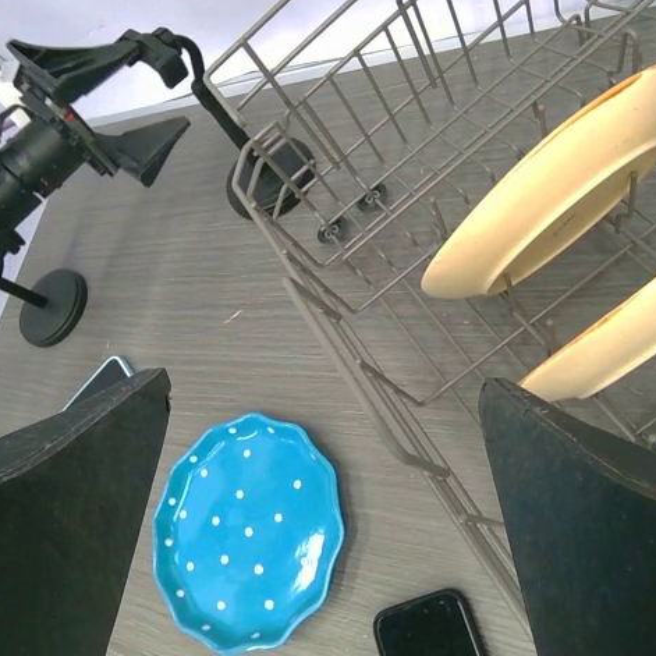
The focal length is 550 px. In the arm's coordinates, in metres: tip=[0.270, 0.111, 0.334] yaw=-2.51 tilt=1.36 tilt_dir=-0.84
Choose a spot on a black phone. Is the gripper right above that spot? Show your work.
Black phone: at (433, 624)
Where the gripper would land: (514, 514)
Gap right in the image ≈ -0.065 m
Gap up in the image ≈ -0.074 m
Image right, in the arm's axes = (cos(yaw), sin(yaw)) = (cos(-2.51), sin(-2.51)) = (-0.807, -0.590)
Image up, in the arm's axes = (-sin(yaw), cos(yaw)) = (0.590, -0.807)
Move = gap right · image right + gap up · image up = -0.065 · (-0.807, -0.590) + (-0.074) · (0.590, -0.807) = (0.009, 0.098) m
New position = tip + move = (0.270, 0.111) + (0.009, 0.098) = (0.279, 0.209) m
Length of the move = √(0.009² + 0.098²) = 0.098 m
Lined up (within 0.02 m)? 0.098 ≥ 0.02, so no
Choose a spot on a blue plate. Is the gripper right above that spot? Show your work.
Blue plate: at (248, 520)
Where the gripper would land: (514, 514)
Gap right in the image ≈ -0.228 m
Gap up in the image ≈ 0.006 m
Image right, in the arm's axes = (cos(yaw), sin(yaw)) = (cos(-2.51), sin(-2.51)) = (-0.807, -0.590)
Image up, in the arm's axes = (-sin(yaw), cos(yaw)) = (0.590, -0.807)
Move = gap right · image right + gap up · image up = -0.228 · (-0.807, -0.590) + 0.006 · (0.590, -0.807) = (0.188, 0.130) m
New position = tip + move = (0.270, 0.111) + (0.188, 0.130) = (0.458, 0.241) m
Length of the move = √(0.188² + 0.130²) = 0.229 m
Lined up (within 0.02 m)? 0.229 ≥ 0.02, so no
